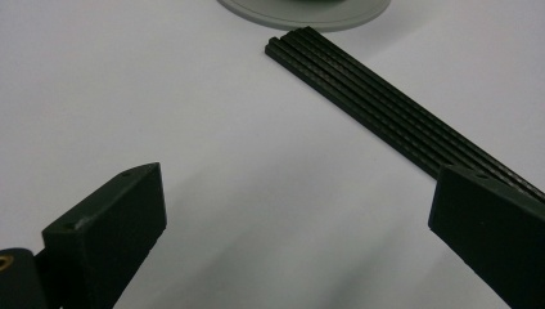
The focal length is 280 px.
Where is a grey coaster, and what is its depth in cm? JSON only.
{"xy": [329, 16], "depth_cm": 20.4}
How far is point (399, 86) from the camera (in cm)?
17.5
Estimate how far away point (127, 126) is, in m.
0.15
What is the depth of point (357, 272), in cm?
11.7
